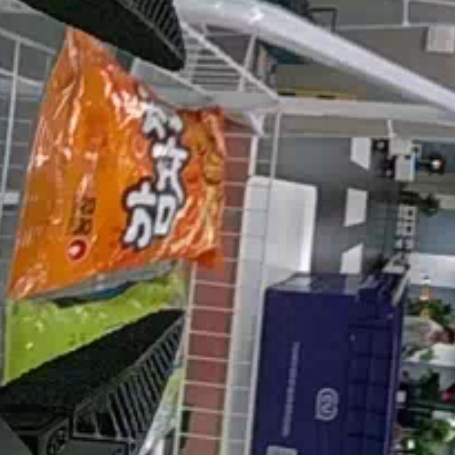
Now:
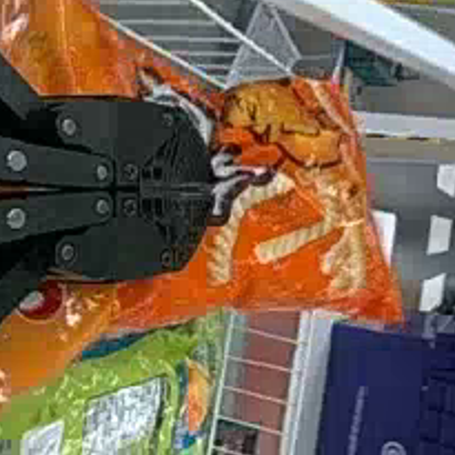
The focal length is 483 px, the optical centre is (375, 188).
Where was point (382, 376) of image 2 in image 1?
[314, 331]
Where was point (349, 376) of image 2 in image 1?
[283, 335]
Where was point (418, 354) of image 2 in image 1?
[344, 309]
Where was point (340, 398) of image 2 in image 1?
[276, 356]
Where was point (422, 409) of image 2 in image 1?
[351, 356]
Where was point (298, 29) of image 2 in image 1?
hidden
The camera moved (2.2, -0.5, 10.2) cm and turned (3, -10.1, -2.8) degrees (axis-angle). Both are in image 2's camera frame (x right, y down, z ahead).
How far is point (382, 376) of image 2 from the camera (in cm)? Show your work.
In image 1: (314, 331)
Lens distortion: small
With the camera's turn undone = (314, 331) rotated by (-3, 10.1, 2.8) degrees = (392, 357)
Parallax in y = 357 - 376 = -19 px
Pixels from centre = 357 - 188 = 169 px
Depth = (focal length · move down - pixels from centre · move ahead) / parallax = (483 · (-0.5) - 169 · 10.2) / (-19) = (-241.5 - 1723.8) / (-19) = -1965.3 / (-19) = 103.4 cm
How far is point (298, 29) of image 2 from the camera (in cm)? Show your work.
In image 1: hidden, so can't triangulate
Estimated depth ≈ 224.3 cm
